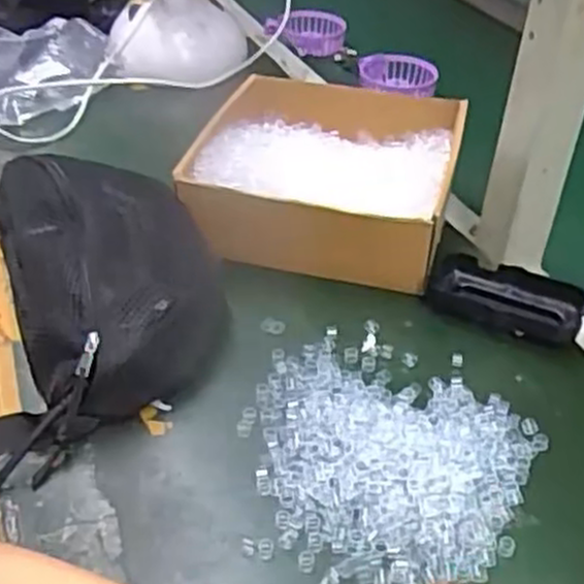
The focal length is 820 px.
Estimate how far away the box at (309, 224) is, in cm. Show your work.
Opposite edges: (173, 170), (443, 219)
True size ≈ 23.1 cm
Size in pixels = sqrt((443 - 173)^2 + (219 - 170)^2) = 274 px
Depth = focal length * true size / size in pixels = 820 * 23.1 / 274 = 69.1 cm
